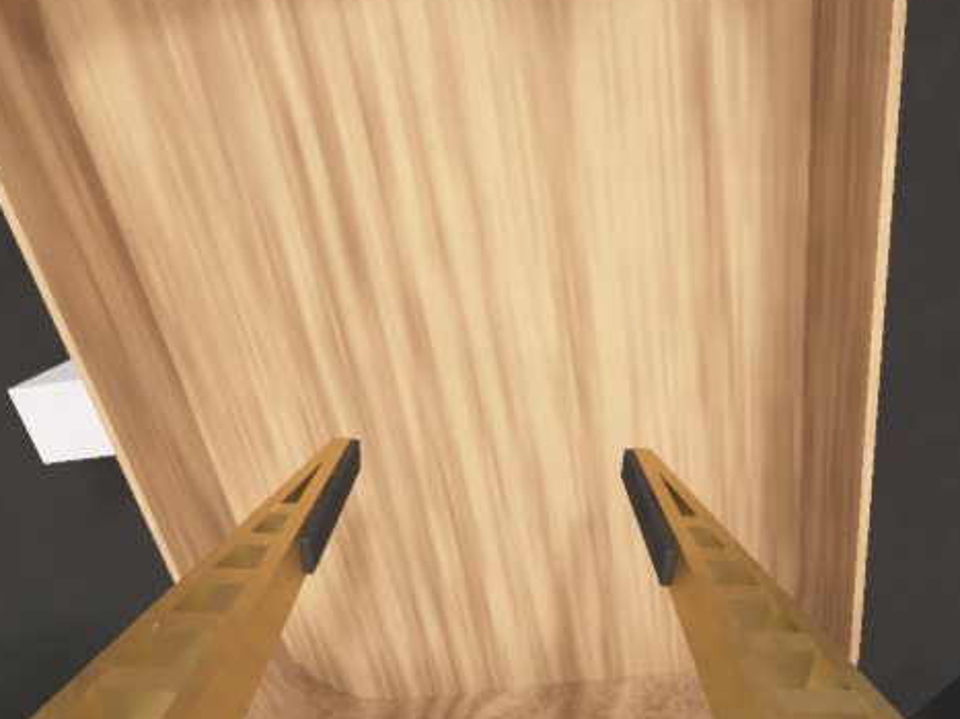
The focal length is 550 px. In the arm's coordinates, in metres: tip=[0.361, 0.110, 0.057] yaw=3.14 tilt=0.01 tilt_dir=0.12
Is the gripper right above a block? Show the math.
Block: pixel (60, 415)
Spot straight below the gripper: (494, 404)
Gap right in the picture ≈ -0.114 m
Gap up in the picture ≈ 0.001 m
Picture right, in the arm's axes = (cos(yaw), sin(yaw)) = (cos(3.14), sin(3.14)) = (-1.000, 0.002)
Picture up, in the arm's axes = (-sin(yaw), cos(yaw)) = (-0.002, -1.000)
Move = gap right * picture right + gap up * picture up = -0.114 * (-1.000, 0.002) + 0.001 * (-0.002, -1.000) = (0.114, -0.001) m
Target = tip + move = (0.361, 0.110) + (0.114, -0.001) = (0.475, 0.109) m
Distance to move = sqrt(0.114^2 + (-0.001)^2) = 0.114 m
Lined up (within 0.02 m)? 0.114 >= 0.02, so no
